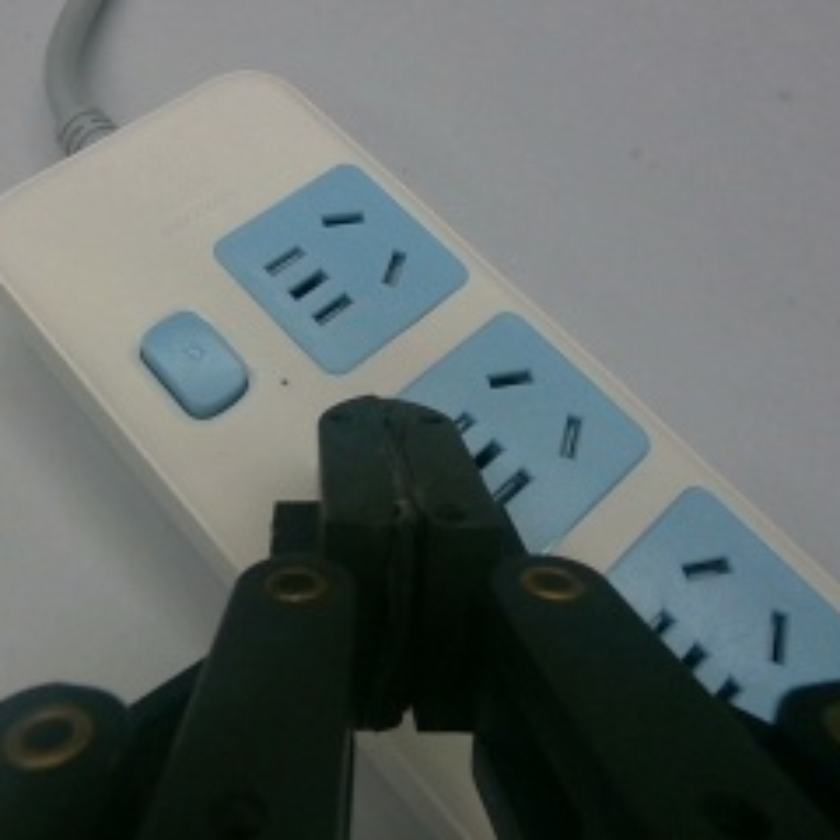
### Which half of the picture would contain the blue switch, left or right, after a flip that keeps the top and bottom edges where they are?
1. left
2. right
2.

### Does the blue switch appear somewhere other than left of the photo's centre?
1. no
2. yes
1.

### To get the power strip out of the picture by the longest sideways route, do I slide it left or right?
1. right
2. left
1.

